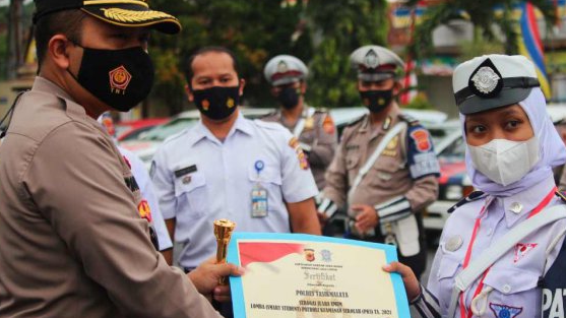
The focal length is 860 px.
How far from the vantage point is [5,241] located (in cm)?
245

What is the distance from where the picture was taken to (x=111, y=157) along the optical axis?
2506 mm

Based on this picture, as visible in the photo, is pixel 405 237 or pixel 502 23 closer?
pixel 405 237

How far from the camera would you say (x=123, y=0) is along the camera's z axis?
2.67 meters

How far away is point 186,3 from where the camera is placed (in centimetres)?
2887

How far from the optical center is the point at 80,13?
2611 millimetres

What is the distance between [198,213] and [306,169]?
690 millimetres

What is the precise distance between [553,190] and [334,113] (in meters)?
12.1

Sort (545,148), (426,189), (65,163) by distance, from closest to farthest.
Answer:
(65,163), (545,148), (426,189)

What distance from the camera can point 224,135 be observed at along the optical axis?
15.7 feet

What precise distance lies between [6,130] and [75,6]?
16.9 inches

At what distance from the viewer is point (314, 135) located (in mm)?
8704

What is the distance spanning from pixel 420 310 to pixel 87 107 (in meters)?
1.41

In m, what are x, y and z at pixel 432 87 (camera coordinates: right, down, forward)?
(7.26, -3.46, 41.45)

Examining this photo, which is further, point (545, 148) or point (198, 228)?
point (198, 228)

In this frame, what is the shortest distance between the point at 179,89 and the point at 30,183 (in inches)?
1070

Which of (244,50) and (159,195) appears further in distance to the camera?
(244,50)

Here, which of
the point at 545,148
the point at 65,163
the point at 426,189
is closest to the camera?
the point at 65,163

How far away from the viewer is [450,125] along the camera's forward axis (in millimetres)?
13591

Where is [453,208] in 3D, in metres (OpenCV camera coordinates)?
(0.66, 0.19, 3.31)

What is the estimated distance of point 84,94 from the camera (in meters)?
2.68

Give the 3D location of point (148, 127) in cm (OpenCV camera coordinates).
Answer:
(-255, -60, 1642)

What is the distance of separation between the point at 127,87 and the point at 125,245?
577mm
